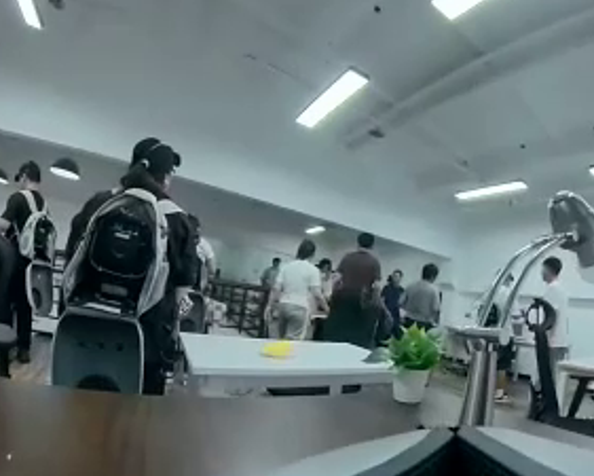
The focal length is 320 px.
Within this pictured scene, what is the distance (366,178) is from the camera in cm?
510.9

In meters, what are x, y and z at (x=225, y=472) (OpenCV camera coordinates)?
(-0.129, 0.322, 0.418)

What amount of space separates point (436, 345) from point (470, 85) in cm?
308.4

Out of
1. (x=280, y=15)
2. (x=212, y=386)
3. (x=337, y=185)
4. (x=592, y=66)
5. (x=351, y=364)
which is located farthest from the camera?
(x=337, y=185)

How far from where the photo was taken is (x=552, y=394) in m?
1.002

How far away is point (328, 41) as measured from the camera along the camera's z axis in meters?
3.299

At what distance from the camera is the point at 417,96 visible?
3.343 meters

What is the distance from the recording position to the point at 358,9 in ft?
9.091

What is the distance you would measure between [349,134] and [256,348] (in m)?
4.058

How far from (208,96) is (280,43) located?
4.007 ft

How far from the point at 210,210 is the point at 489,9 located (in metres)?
4.442

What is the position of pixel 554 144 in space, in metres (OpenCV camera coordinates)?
(3.160, -1.369, 3.177)

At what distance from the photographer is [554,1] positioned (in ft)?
5.569

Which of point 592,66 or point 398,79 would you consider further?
point 398,79

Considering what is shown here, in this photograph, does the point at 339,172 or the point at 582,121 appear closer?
the point at 582,121

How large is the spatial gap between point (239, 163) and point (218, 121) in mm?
606

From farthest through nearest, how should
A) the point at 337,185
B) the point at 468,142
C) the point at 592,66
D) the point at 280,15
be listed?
1. the point at 337,185
2. the point at 468,142
3. the point at 280,15
4. the point at 592,66

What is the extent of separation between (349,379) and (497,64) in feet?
10.135

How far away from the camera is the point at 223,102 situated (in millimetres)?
4374

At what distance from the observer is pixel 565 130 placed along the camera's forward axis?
285.4 cm

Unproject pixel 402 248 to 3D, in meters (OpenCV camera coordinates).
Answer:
(1.806, 0.164, 5.441)

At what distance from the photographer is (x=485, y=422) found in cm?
19.4

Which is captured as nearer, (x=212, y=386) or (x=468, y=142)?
(x=212, y=386)
